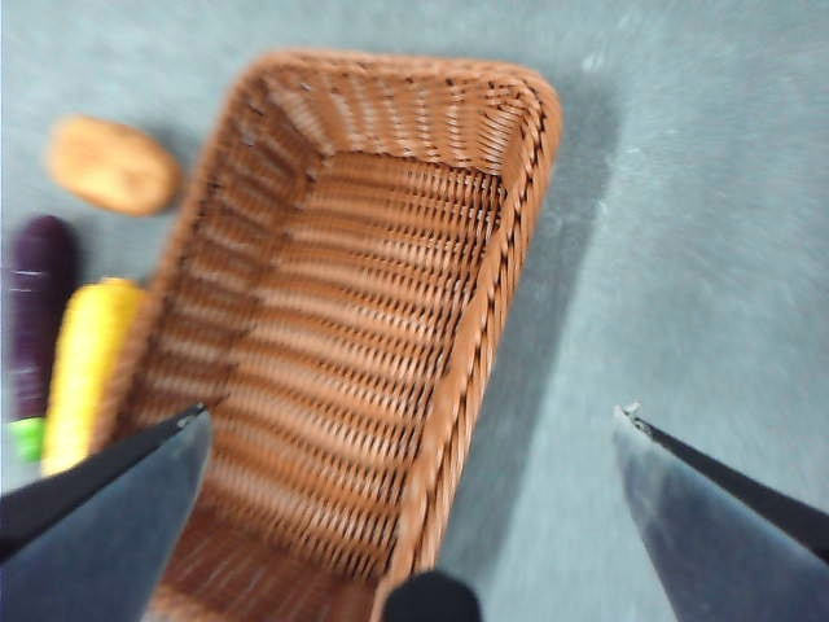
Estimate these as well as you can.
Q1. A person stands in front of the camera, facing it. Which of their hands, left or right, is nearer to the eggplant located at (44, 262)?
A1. right

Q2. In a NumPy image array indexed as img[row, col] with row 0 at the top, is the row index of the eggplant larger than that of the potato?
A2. yes

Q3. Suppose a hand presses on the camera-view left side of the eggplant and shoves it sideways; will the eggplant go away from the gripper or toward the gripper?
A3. toward the gripper

